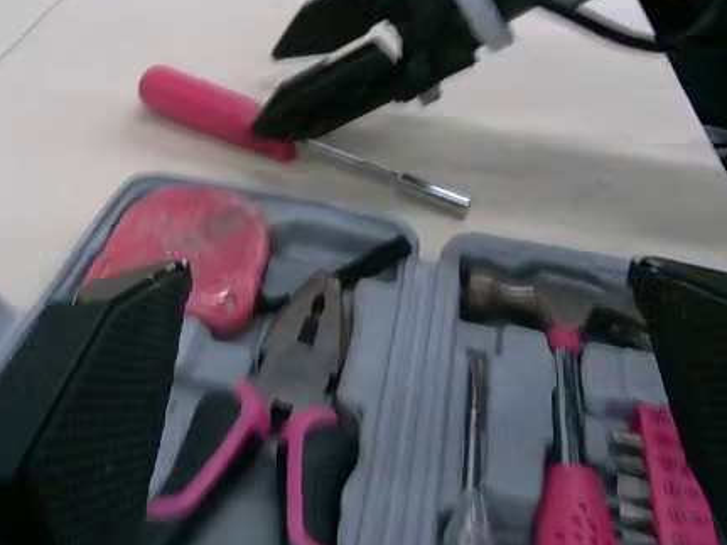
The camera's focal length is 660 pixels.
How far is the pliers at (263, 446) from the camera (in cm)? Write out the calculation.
True size ≈ 4.9 cm
Edges: (186, 435), (356, 461)
Size in pixels = sqrt((356 - 186)^2 + (461 - 435)^2) = 172 px
Distance = focal length * true size / size in pixels = 660 * 4.9 / 172 = 18.8 cm
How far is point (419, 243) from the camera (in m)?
0.271
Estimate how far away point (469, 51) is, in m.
0.274
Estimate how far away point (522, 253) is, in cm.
24.6
